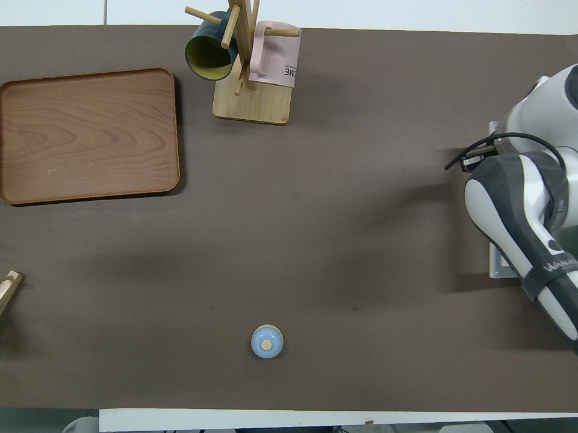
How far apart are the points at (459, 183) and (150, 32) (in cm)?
72.8
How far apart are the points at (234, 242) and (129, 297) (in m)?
0.24
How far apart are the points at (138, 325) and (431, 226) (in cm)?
63.4
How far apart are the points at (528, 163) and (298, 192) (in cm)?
45.8
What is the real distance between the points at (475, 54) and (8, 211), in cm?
104.0
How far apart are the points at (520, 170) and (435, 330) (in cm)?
46.9
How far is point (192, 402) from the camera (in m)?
0.82
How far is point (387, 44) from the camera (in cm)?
88.5
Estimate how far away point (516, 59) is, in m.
0.88
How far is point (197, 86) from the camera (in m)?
0.88
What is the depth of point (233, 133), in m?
0.87
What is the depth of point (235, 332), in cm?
83.5
